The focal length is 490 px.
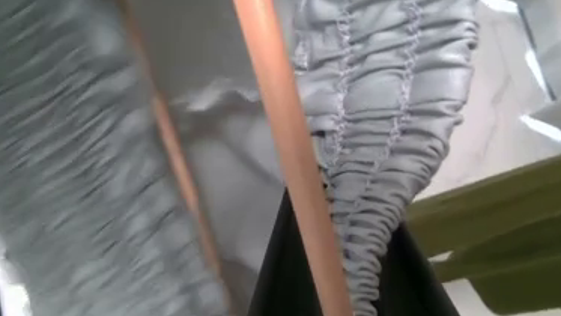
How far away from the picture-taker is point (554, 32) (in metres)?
1.398

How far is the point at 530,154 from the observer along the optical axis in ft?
4.467

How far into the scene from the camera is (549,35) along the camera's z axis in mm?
1410

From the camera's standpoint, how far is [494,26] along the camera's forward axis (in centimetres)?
146.1

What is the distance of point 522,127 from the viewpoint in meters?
1.377

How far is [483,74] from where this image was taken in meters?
1.407

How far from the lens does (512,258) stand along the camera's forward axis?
620mm

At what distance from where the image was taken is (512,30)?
147.2cm

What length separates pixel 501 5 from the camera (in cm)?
148.6
